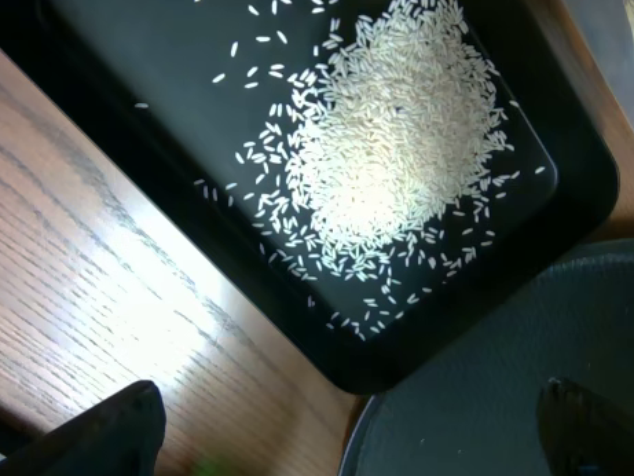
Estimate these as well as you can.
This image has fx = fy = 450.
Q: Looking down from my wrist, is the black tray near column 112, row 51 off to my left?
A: yes
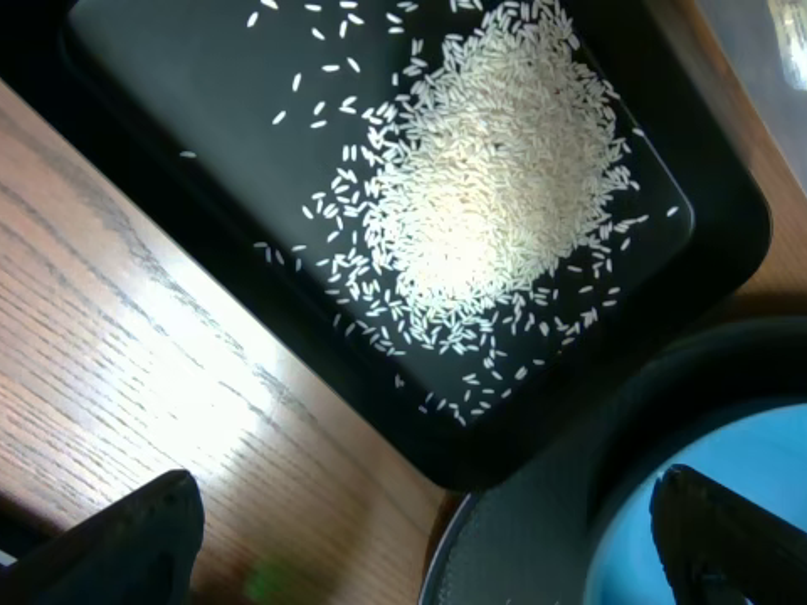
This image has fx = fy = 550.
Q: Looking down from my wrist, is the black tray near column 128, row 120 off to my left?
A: yes
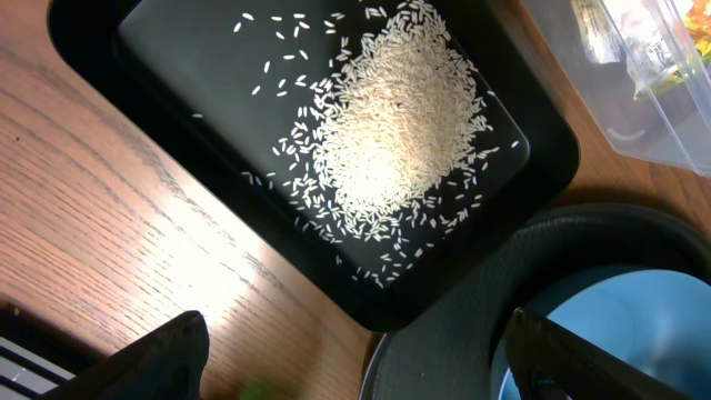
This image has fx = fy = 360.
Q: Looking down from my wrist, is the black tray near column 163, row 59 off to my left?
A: yes
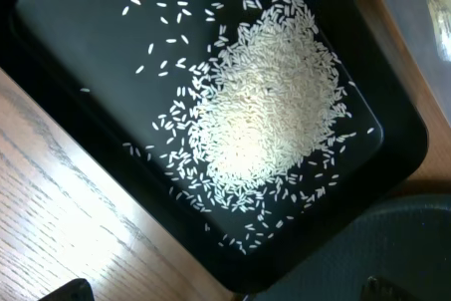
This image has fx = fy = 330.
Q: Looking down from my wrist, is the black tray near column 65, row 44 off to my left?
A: yes
